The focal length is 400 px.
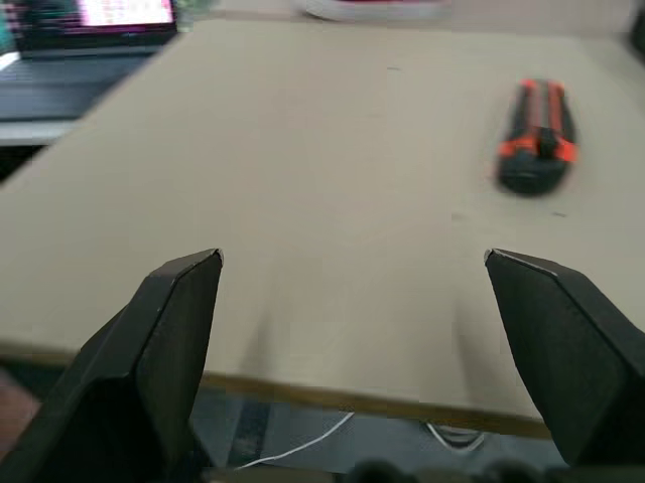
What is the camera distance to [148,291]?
71 millimetres

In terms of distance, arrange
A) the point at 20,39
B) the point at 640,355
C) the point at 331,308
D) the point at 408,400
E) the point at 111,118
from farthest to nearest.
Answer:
the point at 20,39 > the point at 111,118 > the point at 331,308 > the point at 408,400 > the point at 640,355

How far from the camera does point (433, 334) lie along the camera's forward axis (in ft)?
0.452

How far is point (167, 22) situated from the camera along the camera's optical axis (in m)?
0.685

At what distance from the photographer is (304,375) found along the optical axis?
128 mm

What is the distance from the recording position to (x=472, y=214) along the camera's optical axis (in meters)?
0.186

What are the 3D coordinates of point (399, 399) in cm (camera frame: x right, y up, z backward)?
(2.4, -4.8, -12.2)

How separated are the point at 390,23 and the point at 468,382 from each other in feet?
1.218

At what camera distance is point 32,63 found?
702 mm

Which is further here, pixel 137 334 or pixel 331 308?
pixel 331 308

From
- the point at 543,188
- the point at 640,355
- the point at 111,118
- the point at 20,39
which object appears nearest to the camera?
the point at 640,355

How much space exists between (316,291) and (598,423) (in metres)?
0.100

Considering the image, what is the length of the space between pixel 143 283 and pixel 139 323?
0.011m

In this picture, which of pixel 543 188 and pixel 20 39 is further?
pixel 20 39

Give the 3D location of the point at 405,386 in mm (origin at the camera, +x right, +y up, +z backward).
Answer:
(26, -45, -125)

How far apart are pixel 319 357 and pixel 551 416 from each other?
73 millimetres

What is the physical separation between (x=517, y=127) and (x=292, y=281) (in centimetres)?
15.6

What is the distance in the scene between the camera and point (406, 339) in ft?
0.448

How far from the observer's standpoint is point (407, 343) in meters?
0.136

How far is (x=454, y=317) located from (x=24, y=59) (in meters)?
0.899

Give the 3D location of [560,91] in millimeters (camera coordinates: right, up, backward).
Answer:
(152, 97, -250)

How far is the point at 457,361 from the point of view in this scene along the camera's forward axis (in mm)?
131
